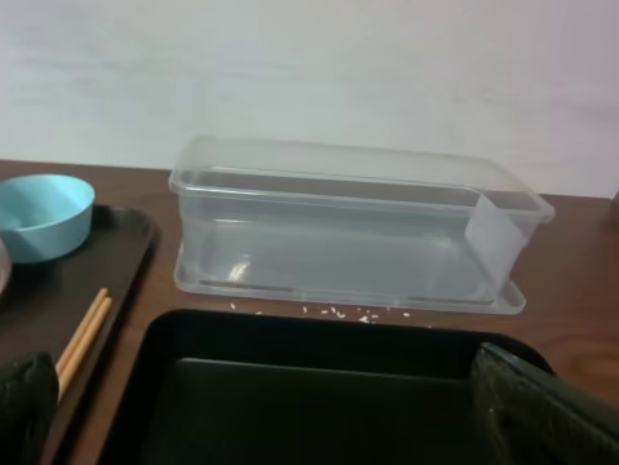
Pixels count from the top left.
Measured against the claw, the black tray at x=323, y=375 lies right.
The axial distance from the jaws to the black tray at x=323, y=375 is sixteen centimetres.
